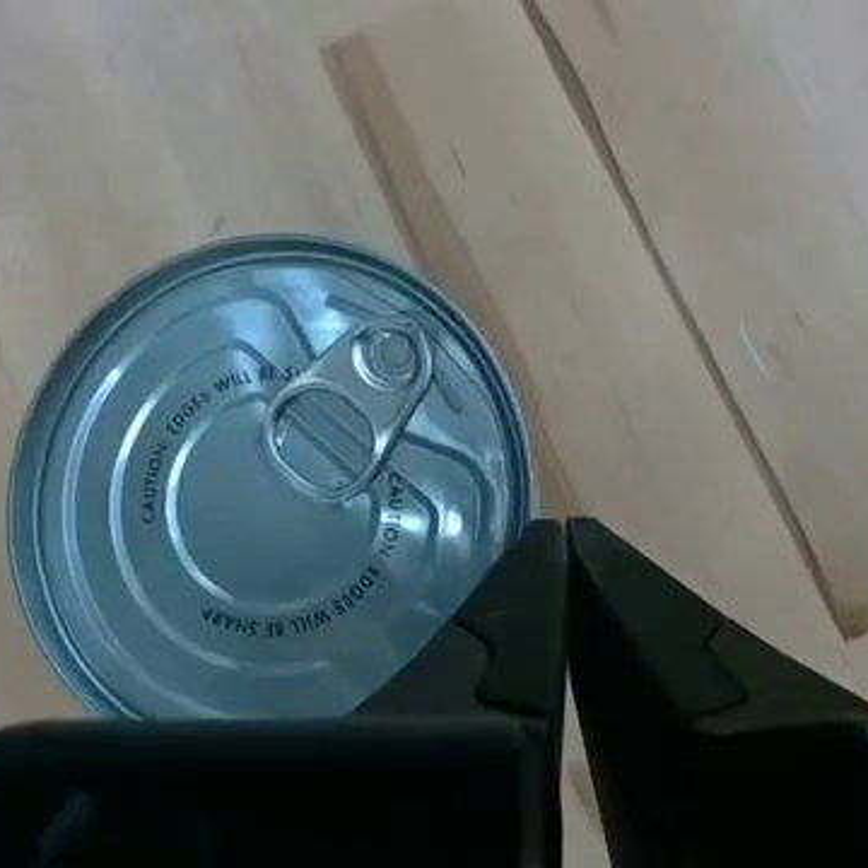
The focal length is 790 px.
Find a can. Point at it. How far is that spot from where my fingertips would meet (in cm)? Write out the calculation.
Where the fingertips would meet: at (577, 562), depth ~ 10.9 cm
Can: at (273, 481), depth ~ 13.0 cm
Ahead = object depth - fingertip depth = 13.0 - 10.9 = 2.1 cm
Right of the fingertips ~ -4.8 cm
Down from the fingertips ~ -1.0 cm
Straight-line distance = sqrt(ahead**2 + right**2 + down**2) = sqrt(2.1**2 + (-4.8)**2 + (-1.0)**2) = 5.3 cm
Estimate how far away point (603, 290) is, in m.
0.157
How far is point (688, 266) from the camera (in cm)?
15.6
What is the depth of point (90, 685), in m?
0.124
